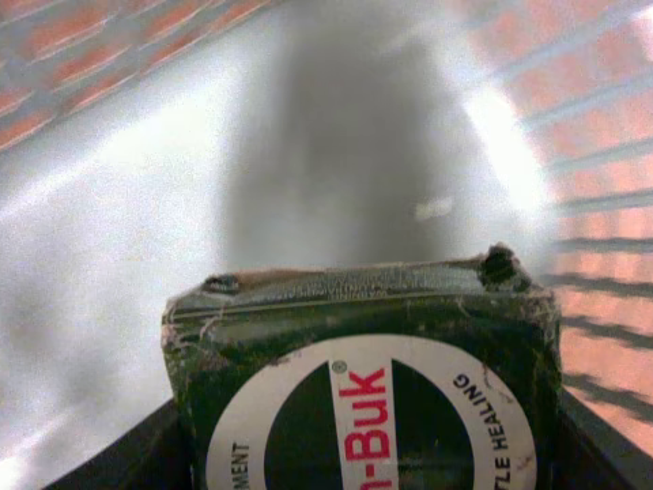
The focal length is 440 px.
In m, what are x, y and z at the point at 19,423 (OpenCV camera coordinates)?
(-0.132, 0.077, 0.200)

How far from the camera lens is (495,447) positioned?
66mm

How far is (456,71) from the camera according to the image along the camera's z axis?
30.0 cm

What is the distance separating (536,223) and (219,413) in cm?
29.8

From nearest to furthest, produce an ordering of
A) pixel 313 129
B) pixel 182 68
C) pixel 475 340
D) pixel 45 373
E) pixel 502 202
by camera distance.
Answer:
pixel 475 340 < pixel 45 373 < pixel 182 68 < pixel 313 129 < pixel 502 202

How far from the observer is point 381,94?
0.926 feet

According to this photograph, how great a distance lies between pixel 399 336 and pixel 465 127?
0.894 feet

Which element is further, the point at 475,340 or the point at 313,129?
the point at 313,129

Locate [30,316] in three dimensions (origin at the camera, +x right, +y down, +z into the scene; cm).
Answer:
(-13.2, 3.2, 20.8)

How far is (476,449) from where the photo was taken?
0.07 metres

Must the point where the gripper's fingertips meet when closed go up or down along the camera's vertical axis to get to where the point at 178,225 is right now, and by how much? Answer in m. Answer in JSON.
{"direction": "up", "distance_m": 0.044}

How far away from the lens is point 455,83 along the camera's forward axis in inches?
11.83

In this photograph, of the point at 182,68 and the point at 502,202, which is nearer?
the point at 182,68

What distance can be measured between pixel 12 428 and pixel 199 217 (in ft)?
0.40

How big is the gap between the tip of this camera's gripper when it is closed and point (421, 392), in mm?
33

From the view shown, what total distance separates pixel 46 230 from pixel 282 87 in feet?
0.46

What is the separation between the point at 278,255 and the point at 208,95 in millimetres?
94

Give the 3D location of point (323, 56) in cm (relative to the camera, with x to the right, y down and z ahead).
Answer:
(-0.2, -11.4, 26.9)

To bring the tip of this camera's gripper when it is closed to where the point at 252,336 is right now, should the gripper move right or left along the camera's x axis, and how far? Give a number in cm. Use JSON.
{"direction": "left", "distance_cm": 1.7}

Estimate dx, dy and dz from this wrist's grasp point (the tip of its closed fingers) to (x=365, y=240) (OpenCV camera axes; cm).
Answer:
(1.8, -3.7, 18.0)

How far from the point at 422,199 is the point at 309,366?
24.0 cm

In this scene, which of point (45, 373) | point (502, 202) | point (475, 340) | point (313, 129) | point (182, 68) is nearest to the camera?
point (475, 340)

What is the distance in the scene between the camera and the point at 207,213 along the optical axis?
24.1 centimetres

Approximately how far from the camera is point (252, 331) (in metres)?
0.07

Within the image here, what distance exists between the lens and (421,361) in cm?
6.4

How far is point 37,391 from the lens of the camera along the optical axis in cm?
20.5
